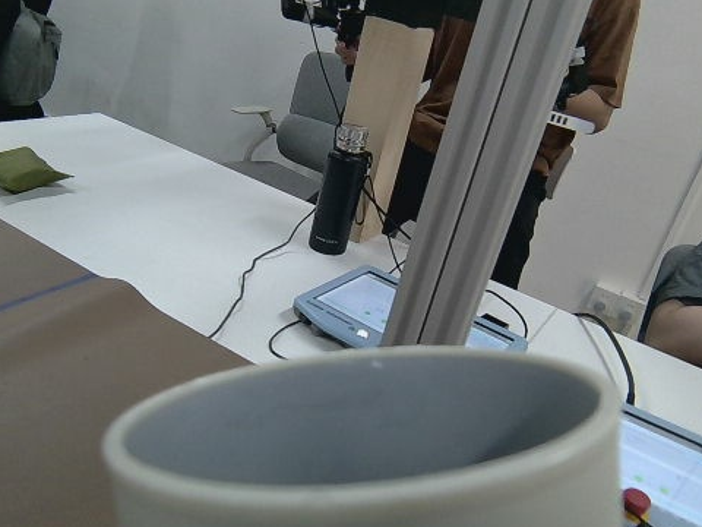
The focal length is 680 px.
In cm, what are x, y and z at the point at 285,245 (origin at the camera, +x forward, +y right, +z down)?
(121.7, -11.8, -3.3)

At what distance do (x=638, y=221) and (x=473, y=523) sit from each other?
2399 millimetres

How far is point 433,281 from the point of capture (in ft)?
1.706

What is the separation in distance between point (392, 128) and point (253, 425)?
3.701 feet

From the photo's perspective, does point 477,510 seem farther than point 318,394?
No

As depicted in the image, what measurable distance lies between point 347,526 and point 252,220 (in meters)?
1.226

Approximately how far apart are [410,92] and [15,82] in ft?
5.824

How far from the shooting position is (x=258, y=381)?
146 millimetres

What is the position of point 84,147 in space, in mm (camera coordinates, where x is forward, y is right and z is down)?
(1441, -573, -250)

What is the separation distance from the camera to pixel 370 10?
117.0cm

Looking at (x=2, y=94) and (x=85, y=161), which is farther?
(x=2, y=94)

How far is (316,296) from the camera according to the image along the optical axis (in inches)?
39.30

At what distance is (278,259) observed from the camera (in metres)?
1.156

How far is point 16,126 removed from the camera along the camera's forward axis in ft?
4.794

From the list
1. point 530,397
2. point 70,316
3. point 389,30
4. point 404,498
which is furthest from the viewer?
point 389,30

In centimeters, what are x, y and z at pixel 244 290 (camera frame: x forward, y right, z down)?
(103.4, -16.3, 4.2)

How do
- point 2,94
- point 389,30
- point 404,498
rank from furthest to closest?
point 2,94 → point 389,30 → point 404,498

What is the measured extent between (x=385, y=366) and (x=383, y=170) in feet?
3.737

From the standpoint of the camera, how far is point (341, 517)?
0.272 feet

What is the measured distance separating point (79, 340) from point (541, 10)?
1.638ft

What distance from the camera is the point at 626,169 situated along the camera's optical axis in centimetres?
226.1

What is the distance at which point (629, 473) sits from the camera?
2.566ft

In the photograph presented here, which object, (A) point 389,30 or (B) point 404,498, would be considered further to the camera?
(A) point 389,30
